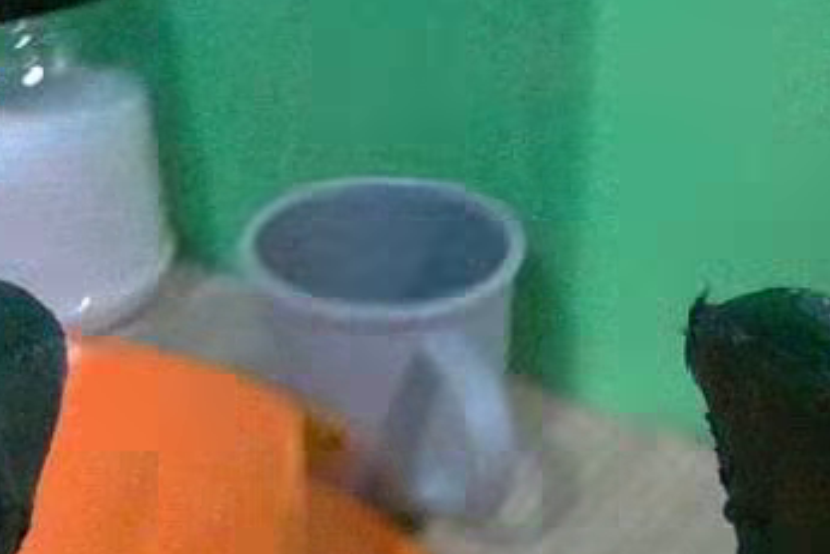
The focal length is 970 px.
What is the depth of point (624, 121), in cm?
30.3
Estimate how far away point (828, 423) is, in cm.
7.6
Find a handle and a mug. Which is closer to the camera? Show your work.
Handle: at (468, 488), depth ≈ 29.8 cm
Mug: at (385, 277), depth ≈ 34.1 cm
Comparison: 29.8 < 34.1
Answer: handle
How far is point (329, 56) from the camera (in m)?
0.373
